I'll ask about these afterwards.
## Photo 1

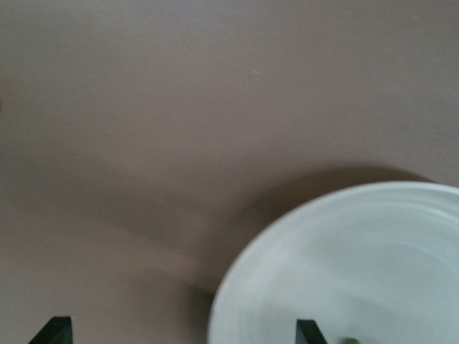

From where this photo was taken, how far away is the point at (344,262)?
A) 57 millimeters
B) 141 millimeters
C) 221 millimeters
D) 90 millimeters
C
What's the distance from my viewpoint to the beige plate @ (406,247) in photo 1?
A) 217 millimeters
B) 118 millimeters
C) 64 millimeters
A
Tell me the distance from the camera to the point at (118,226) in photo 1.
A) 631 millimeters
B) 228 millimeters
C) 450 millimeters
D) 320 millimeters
B
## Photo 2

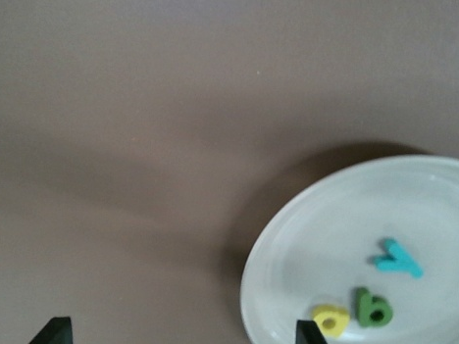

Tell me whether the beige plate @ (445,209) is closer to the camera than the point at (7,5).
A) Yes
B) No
B
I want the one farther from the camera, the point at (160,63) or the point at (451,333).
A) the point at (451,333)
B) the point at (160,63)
A
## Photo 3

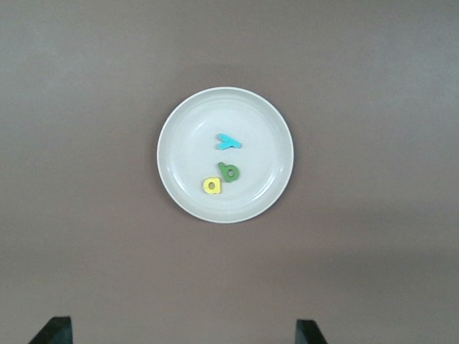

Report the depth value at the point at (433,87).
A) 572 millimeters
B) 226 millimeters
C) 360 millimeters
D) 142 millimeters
A
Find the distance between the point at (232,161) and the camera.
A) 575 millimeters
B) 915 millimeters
A
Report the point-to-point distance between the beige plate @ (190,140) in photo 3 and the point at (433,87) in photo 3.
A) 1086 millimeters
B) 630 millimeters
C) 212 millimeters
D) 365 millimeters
D
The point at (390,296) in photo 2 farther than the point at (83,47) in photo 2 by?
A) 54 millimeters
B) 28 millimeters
A
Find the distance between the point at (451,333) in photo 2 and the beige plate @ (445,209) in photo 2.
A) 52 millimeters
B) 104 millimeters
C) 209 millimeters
B
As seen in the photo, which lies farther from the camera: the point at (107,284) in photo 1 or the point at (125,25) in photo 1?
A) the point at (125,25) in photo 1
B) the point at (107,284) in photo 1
B
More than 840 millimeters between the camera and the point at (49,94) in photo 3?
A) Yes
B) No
B
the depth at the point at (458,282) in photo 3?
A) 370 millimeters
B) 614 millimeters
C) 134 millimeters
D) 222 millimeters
B
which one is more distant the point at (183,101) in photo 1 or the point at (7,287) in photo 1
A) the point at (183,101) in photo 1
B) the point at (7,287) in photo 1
B
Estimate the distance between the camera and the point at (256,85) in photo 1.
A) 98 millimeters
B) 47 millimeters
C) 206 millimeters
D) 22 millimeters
C
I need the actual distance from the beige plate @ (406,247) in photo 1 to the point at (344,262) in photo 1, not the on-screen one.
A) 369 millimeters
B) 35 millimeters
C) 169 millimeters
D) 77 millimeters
B
